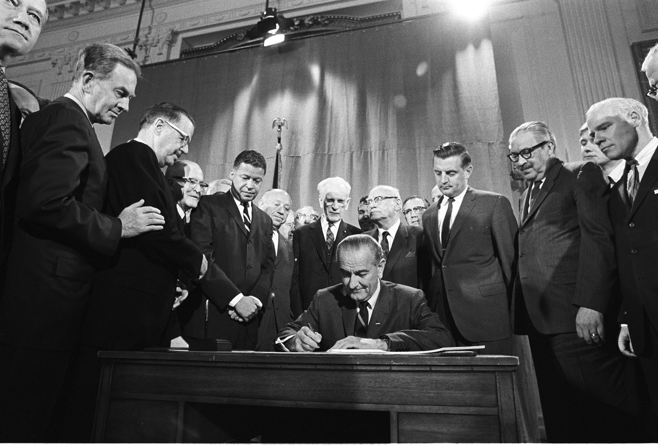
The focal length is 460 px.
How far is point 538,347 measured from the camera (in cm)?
235

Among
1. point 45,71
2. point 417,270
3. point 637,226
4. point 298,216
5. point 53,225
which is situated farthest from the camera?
point 45,71

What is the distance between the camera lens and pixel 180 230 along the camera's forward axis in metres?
2.03

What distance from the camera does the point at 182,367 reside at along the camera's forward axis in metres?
1.40

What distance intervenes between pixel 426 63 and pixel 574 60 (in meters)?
1.69

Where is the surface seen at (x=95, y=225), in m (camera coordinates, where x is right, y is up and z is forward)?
(-0.80, -0.01, 1.59)

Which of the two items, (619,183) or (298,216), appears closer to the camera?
(619,183)

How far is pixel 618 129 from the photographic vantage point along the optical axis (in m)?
2.14

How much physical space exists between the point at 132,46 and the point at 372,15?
3951 mm

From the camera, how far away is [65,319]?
1.55 metres

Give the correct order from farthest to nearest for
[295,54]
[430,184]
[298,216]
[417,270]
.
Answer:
[295,54] > [430,184] > [298,216] > [417,270]

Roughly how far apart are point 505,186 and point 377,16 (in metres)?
3.13

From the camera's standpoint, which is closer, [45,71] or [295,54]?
[295,54]

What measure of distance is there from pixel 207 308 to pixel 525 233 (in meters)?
1.86

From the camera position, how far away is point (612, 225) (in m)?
2.12

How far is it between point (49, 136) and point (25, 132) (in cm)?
13

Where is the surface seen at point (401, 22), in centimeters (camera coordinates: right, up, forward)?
(95, 261, 603)

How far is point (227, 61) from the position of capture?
680 cm

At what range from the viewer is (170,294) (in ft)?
6.19

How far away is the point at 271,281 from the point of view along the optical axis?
2.97 meters

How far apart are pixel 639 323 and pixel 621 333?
170 mm

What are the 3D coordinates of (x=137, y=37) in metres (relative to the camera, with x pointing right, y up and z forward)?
(-2.77, 2.68, 6.68)
